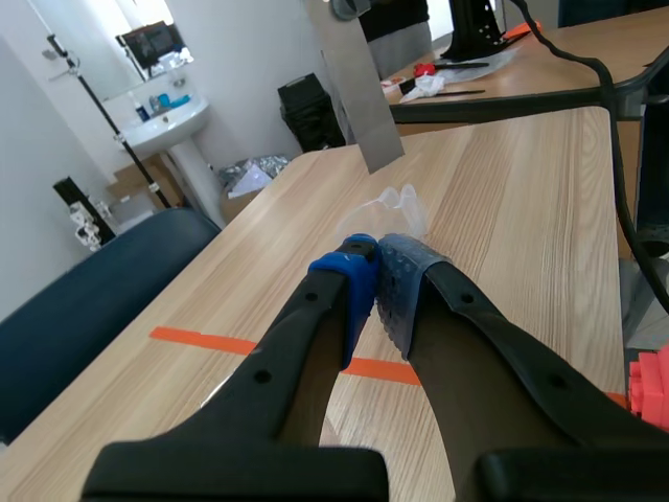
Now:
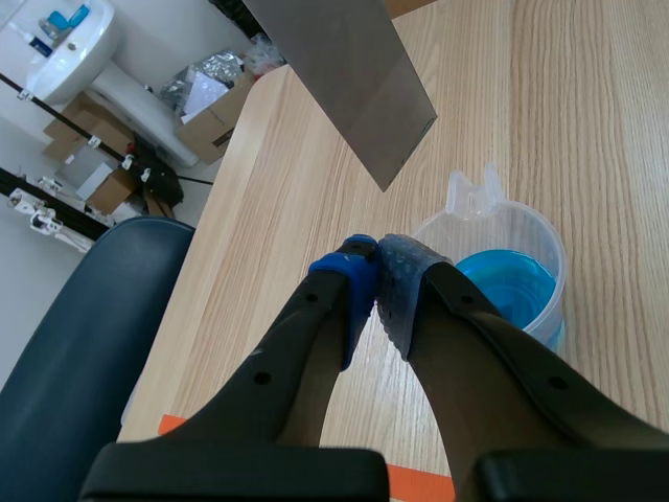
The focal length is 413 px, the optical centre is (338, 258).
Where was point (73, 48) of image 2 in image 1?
[166, 121]
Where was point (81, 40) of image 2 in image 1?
[174, 117]
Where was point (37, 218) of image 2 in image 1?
[83, 228]
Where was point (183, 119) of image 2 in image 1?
[229, 194]
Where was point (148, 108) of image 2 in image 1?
[204, 179]
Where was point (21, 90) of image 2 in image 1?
[118, 133]
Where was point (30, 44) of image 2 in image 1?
[136, 109]
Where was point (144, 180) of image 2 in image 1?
hidden
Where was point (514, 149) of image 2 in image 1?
[441, 207]
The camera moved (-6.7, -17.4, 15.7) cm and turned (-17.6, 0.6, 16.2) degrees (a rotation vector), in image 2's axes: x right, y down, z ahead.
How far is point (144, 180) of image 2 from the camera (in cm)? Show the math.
Match in image 1: hidden, so can't triangulate
Depth by eye ≈ 188.2 cm
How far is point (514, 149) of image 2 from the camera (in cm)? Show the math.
Match in image 1: (441, 207)
Lens distortion: small
Without the rotation = (441, 207) rotated by (17.6, -0.6, -16.2) degrees = (408, 40)
Parallax in y = 40 − 149 = -109 px
Pixels from centre = 40 − 258 = -218 px
Depth = (focal length × move down − pixels from centre × move ahead) ÷ parallax = (413 × (-17.4) − (-218) × 15.7) ÷ (-109) = (-7186.2 − (-3422.6)) ÷ (-109) = -3763.6 ÷ (-109) = 34.5 cm
